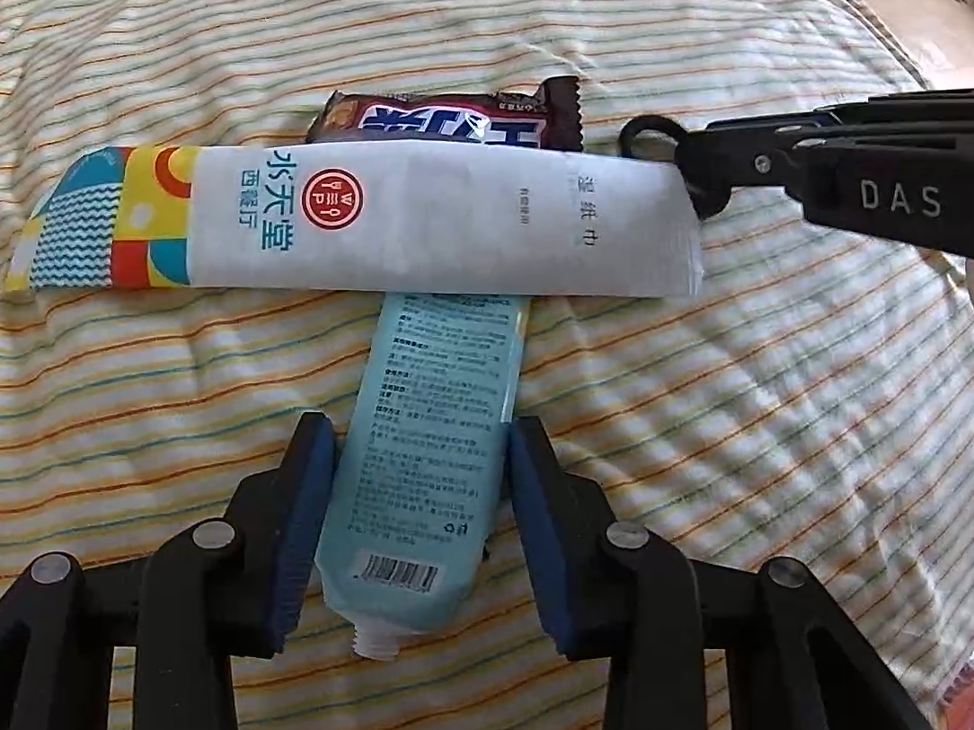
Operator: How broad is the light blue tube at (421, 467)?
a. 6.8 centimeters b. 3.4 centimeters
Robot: b.
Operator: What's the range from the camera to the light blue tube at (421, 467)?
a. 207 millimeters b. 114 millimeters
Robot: b.
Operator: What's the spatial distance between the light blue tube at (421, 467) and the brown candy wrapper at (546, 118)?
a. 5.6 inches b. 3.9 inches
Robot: b.
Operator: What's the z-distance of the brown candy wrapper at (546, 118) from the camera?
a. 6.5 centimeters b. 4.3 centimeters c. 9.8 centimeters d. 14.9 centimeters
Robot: d.
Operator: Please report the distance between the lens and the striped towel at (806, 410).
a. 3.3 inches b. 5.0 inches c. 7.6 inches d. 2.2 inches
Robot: b.
